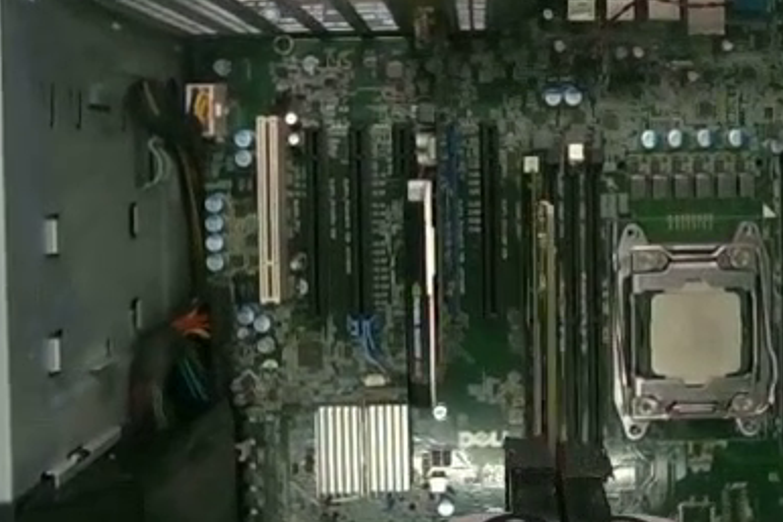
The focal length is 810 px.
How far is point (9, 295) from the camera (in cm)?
23.6
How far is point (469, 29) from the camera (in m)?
0.371
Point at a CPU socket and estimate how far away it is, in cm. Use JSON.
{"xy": [692, 303], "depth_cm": 37.8}
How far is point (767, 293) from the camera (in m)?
0.383
